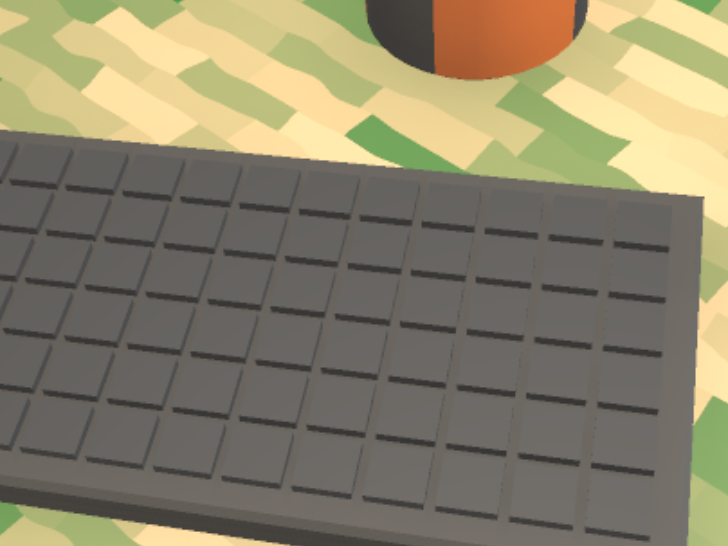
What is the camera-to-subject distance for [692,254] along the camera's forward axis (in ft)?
1.34

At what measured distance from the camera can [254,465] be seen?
14.52 inches

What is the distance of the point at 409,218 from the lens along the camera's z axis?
42.0 centimetres

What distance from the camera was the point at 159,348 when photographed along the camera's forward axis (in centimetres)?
39.6

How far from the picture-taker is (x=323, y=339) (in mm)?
397

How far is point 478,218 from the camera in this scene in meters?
0.42

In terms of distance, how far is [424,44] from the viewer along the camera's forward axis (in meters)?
0.47

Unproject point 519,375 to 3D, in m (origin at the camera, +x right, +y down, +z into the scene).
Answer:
(0.043, 0.028, 0.386)

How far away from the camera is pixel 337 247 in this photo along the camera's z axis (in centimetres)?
41.5

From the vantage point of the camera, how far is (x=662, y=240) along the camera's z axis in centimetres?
40.9
